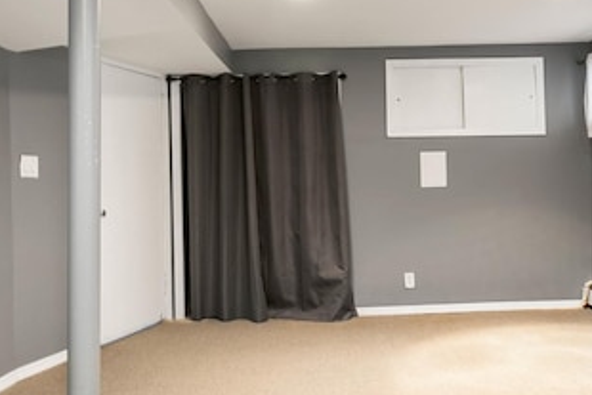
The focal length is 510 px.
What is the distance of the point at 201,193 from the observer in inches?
174

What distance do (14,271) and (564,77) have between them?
4464mm

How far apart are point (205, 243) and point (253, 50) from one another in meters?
1.72

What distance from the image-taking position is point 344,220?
4333mm

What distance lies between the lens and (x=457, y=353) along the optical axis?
3238mm

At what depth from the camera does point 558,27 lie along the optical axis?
13.0ft

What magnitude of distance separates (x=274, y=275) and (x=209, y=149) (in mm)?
1193

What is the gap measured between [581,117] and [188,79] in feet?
11.3

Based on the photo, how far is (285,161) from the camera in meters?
4.40

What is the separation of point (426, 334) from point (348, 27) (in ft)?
7.89

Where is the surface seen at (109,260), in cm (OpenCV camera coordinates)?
(-134, 48, 392)

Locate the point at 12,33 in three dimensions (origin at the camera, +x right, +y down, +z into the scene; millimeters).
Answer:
(-1446, -840, 2885)

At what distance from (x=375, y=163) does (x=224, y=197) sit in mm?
1324

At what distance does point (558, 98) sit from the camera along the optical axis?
14.4ft

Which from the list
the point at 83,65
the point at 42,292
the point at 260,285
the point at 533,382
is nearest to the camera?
the point at 83,65

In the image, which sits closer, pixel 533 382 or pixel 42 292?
pixel 533 382

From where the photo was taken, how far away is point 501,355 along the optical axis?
10.4 feet

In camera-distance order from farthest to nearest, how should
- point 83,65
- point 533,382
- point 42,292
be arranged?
point 42,292 > point 533,382 > point 83,65

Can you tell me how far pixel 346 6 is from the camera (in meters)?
3.51

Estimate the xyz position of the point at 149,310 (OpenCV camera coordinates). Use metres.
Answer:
(-1.16, 0.93, 4.26)

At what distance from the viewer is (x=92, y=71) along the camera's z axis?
1.84m

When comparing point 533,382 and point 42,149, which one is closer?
point 533,382

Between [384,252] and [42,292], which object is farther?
[384,252]
